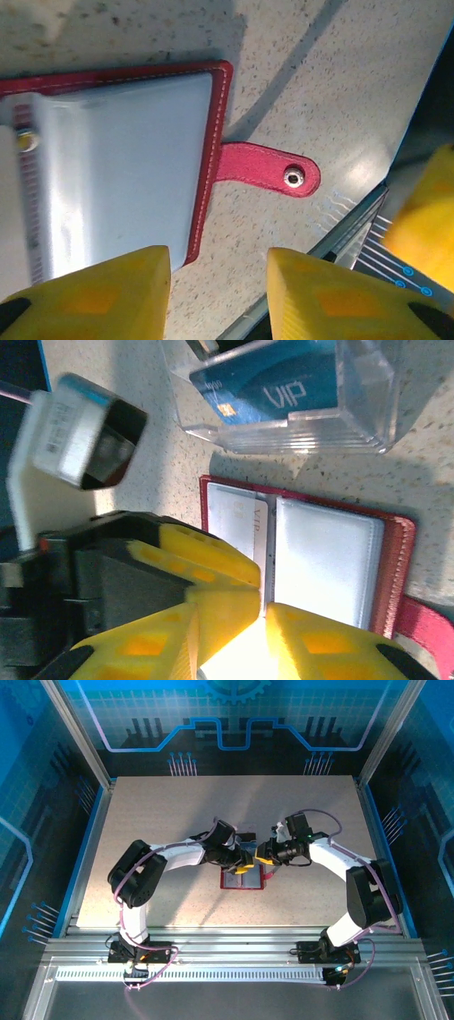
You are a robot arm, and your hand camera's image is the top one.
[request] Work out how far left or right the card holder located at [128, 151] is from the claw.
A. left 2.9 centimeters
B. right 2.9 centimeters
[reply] A
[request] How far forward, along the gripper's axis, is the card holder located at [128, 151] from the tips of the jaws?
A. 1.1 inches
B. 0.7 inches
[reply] A
